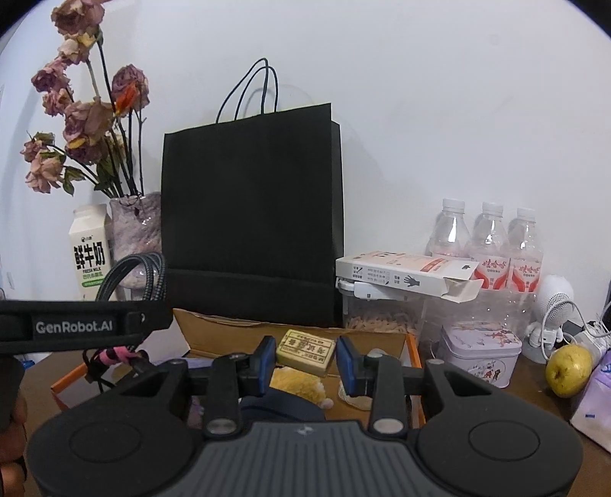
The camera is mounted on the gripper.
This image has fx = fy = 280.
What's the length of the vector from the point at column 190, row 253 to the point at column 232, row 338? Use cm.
roughly 12.8 centimetres
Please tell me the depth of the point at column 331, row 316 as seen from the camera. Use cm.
roughly 32.9 centimetres
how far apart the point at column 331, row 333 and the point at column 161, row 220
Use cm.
roughly 28.1 centimetres
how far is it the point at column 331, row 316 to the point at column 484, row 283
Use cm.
roughly 21.9 centimetres
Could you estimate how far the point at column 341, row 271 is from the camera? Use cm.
roughly 32.6 centimetres
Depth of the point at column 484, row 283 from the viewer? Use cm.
roughly 33.6 centimetres
